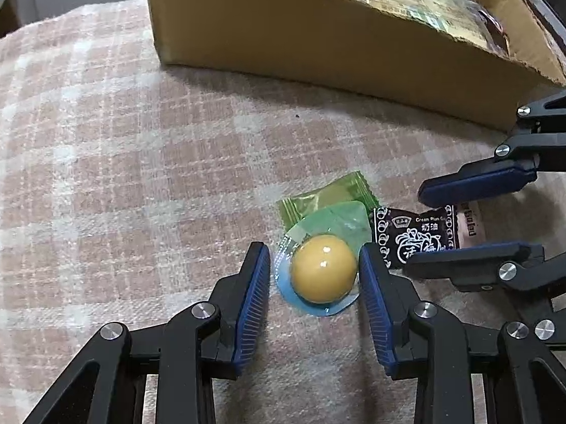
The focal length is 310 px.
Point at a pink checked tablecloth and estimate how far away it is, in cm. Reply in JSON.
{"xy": [66, 163], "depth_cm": 11.5}
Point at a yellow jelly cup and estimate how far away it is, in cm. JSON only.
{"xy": [322, 274], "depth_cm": 11.2}
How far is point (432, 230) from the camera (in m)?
0.14
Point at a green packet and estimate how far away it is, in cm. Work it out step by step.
Pixel: (328, 198)
Edges: (280, 219), (370, 188)
Span in the image = sqrt((370 - 280)^2 + (219 - 188)^2) = 95 px
True span ≈ 4.5 cm
Distance from the camera = focal length * true span / span in the image = 310 * 4.5 / 95 = 14.7 cm
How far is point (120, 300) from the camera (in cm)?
10.0
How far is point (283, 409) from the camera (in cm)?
9.7
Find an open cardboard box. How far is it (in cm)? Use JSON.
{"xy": [321, 36], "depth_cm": 13.1}
